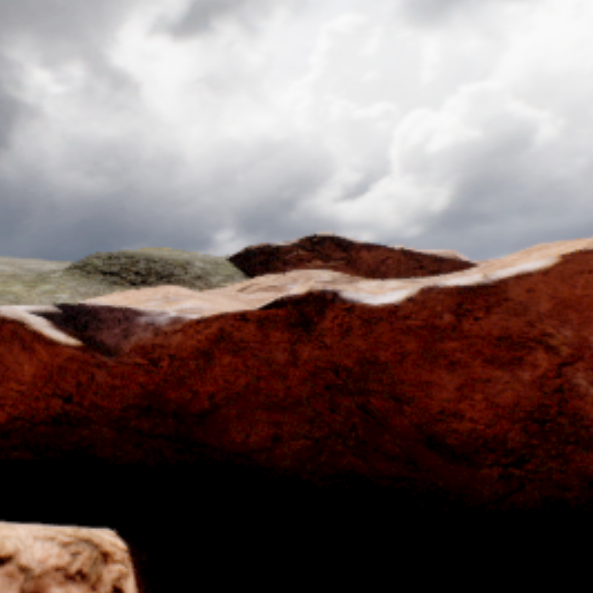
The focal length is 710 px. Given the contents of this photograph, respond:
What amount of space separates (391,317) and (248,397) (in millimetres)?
5273

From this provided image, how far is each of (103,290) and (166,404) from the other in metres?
39.7

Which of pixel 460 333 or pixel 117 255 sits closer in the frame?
pixel 460 333

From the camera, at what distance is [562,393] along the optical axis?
20617 millimetres

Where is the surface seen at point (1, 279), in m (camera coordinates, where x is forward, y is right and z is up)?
(63.49, -27.94, 1.47)

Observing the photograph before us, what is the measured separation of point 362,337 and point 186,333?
17.0ft

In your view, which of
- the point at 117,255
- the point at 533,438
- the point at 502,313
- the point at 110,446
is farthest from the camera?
the point at 117,255

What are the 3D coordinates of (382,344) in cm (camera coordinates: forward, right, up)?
(2100, 225, -139)

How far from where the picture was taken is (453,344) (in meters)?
20.4

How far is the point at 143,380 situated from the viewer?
22234 mm

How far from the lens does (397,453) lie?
2281 cm

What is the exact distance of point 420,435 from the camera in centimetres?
2211

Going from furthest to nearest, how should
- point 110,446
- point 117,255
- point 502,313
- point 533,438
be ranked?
point 117,255, point 110,446, point 533,438, point 502,313

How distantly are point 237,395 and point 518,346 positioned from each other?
26.8 ft

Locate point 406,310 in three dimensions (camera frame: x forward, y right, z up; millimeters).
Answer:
(20416, 2830, -433)

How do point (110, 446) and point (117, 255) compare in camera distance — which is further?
point (117, 255)

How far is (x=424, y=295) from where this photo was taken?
20.3 m

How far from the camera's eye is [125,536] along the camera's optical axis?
57.4ft

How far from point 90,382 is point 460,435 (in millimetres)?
11372

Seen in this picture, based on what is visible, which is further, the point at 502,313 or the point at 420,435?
the point at 420,435

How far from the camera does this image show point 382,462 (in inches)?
907

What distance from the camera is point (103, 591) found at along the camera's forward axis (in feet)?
49.5

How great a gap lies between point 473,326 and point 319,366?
451cm
